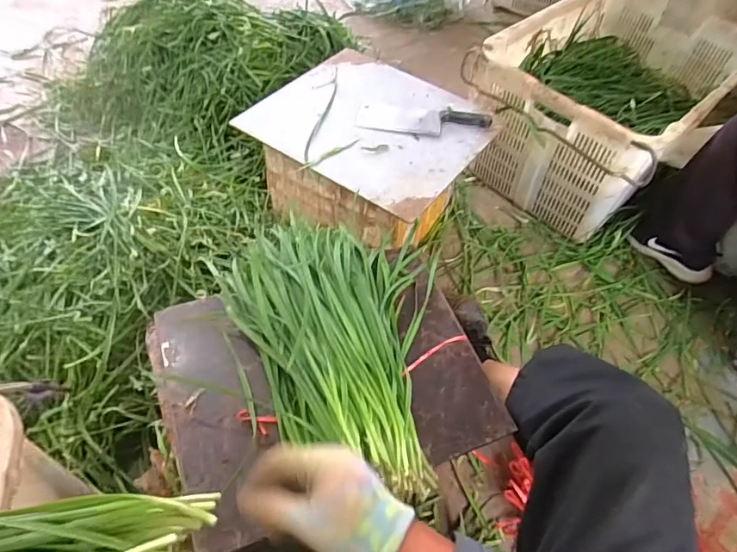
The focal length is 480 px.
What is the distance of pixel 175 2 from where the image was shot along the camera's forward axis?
1.40 m

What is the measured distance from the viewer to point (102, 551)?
31.5cm

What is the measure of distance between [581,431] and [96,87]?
5.091 ft

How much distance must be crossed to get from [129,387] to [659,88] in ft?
4.64

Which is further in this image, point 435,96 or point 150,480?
point 435,96

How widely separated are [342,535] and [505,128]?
100.3 cm

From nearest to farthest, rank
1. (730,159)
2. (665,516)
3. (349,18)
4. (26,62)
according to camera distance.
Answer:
1. (665,516)
2. (730,159)
3. (26,62)
4. (349,18)

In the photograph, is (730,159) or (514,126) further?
(514,126)

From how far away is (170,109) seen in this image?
53.67 inches

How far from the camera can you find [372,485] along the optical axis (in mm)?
375

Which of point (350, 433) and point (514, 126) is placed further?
point (514, 126)

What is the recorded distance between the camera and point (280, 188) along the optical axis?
1098mm

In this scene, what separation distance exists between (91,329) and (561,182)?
1.02 meters

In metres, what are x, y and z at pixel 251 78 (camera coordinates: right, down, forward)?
(-0.311, -0.530, 1.330)

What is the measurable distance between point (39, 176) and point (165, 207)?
41.2cm

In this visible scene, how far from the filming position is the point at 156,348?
73.7 cm

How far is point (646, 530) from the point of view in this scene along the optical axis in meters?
0.43

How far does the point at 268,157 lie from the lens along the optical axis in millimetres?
1064

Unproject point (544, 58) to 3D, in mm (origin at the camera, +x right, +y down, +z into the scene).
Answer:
(459, -562, 1234)

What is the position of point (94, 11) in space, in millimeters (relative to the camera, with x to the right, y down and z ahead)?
(-1008, -975, 1869)

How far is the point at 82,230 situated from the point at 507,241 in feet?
3.19

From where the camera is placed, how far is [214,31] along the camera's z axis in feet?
4.45

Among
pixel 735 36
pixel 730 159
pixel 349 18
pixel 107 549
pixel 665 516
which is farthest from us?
pixel 349 18
